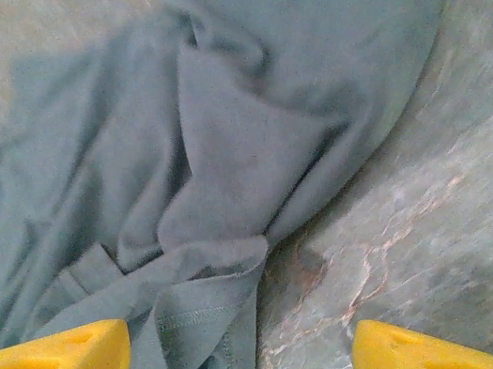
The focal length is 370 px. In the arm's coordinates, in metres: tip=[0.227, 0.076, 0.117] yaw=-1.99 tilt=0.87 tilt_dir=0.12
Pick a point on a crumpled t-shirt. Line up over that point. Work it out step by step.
Crumpled t-shirt: pixel (218, 136)
Going straight down, the gripper lands at: (353, 318)
Gap right in the image: about -0.047 m
Gap up in the image: about 0.088 m
Image right, in the arm's axes = (cos(yaw), sin(yaw)) = (cos(-1.99), sin(-1.99)) = (-0.407, -0.913)
Image up, in the arm's axes = (-sin(yaw), cos(yaw)) = (0.913, -0.407)
Move = gap right * image right + gap up * image up = -0.047 * (-0.407, -0.913) + 0.088 * (0.913, -0.407) = (0.099, 0.007) m
Target = tip + move = (0.227, 0.076) + (0.099, 0.007) = (0.326, 0.083) m
Length of the move = sqrt(0.099^2 + 0.007^2) = 0.099 m
Lined up to begin with (within 0.02 m)? 0.099 >= 0.02, so no
